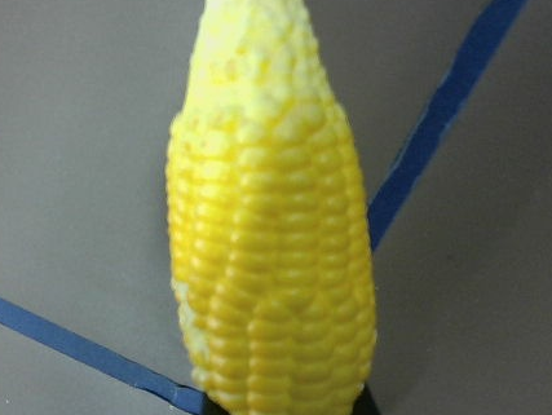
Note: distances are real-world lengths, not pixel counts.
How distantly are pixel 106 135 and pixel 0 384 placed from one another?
0.112m

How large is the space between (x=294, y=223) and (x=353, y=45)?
0.096 meters

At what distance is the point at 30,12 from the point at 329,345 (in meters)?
0.146

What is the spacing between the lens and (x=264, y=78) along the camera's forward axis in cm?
11.1

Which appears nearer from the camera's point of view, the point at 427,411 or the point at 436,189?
the point at 436,189

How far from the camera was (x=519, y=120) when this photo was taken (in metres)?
0.194

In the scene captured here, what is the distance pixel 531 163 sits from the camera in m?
0.198

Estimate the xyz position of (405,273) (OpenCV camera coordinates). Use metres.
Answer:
(0.044, 0.023, 0.212)

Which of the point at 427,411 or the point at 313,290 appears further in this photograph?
the point at 427,411

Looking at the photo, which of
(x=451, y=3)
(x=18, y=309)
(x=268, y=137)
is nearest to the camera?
(x=268, y=137)

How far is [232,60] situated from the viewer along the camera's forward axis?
112mm

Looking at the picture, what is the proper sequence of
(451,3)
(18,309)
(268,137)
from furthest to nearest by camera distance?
(18,309) > (451,3) > (268,137)

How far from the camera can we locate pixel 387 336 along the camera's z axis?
219 millimetres

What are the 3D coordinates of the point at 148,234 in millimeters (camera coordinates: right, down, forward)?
(-45, 10, 211)

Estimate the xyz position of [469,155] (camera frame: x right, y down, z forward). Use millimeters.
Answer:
(63, -17, 198)

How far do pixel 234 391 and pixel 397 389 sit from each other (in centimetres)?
12.0

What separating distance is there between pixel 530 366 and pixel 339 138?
0.479 ft

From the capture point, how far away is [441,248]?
0.208 metres

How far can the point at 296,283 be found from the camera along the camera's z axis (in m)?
0.115

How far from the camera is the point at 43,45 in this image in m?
0.192

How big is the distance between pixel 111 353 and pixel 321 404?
12.7 cm

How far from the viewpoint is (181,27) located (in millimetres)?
189

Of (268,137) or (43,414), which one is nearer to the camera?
(268,137)
